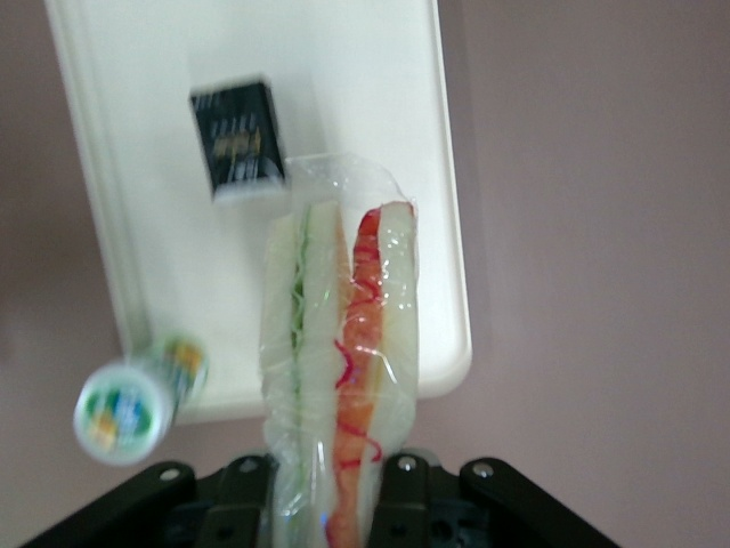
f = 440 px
9.2 centimetres of clearance, enough for the small black packet?

yep

